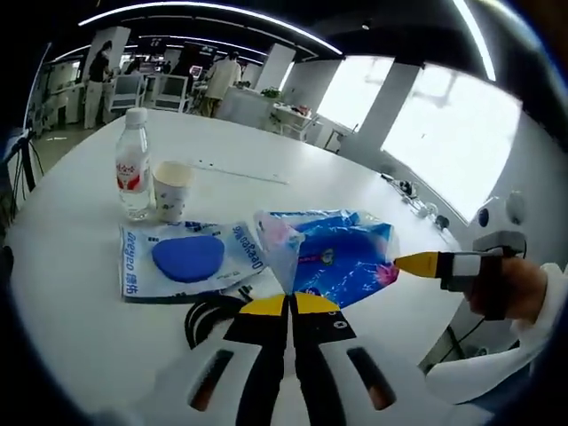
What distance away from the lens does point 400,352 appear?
219mm

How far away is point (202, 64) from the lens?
2.184m

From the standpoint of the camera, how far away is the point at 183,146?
49.4 cm

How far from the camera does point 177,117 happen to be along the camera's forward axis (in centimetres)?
70.1

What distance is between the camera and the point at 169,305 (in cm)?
17.2

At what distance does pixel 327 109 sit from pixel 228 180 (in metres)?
4.207

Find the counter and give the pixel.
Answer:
(80, 294)

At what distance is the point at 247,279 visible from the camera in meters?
0.256

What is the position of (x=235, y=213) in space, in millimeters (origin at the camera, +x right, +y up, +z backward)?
(-107, -5, -361)

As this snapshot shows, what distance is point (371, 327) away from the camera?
10.07 inches

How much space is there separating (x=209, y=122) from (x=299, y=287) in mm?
927

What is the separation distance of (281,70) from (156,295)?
6.231 meters

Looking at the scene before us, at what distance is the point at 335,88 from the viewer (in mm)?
3615

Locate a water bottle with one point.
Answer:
(133, 173)

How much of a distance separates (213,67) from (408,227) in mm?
2924

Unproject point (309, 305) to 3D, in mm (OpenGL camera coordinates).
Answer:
(11, -52, -94)

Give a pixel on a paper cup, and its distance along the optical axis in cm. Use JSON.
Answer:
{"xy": [171, 189], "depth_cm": 22.8}

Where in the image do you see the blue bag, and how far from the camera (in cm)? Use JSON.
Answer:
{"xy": [342, 257], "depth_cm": 15.1}

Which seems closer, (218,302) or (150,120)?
(218,302)

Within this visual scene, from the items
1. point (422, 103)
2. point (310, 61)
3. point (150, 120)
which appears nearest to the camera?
point (150, 120)

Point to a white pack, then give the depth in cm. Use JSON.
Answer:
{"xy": [181, 262], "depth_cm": 21.5}

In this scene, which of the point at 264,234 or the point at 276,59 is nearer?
the point at 264,234
